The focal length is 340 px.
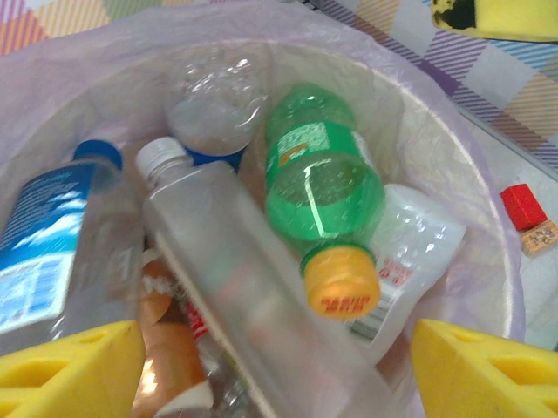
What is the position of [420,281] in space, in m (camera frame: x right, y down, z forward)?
(0.081, 0.039, 0.187)

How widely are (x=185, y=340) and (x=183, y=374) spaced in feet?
0.061

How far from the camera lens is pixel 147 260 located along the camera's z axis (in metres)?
0.191

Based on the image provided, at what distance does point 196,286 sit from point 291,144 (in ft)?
0.291

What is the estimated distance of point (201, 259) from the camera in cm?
17.2

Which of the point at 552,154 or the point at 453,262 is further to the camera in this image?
the point at 552,154

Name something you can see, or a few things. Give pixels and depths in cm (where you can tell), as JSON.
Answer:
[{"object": "blue-labelled bottle", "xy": [44, 252], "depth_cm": 13.4}, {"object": "clear white-capped bottle", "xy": [231, 279]}, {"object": "green bottle", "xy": [323, 187], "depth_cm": 15.8}]

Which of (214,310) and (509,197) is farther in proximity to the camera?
(509,197)

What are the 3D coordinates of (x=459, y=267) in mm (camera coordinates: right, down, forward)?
(101, 31, 184)

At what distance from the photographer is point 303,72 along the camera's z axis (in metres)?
0.222

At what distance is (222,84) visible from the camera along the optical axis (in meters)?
0.207

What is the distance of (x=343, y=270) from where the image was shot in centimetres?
13.2

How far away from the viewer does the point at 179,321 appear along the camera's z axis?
18.1cm

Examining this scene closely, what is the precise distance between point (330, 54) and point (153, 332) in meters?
0.188

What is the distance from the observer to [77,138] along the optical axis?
20.9cm

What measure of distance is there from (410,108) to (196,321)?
0.583 ft

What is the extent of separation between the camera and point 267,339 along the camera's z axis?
163 mm

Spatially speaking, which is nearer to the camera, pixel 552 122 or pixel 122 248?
pixel 122 248
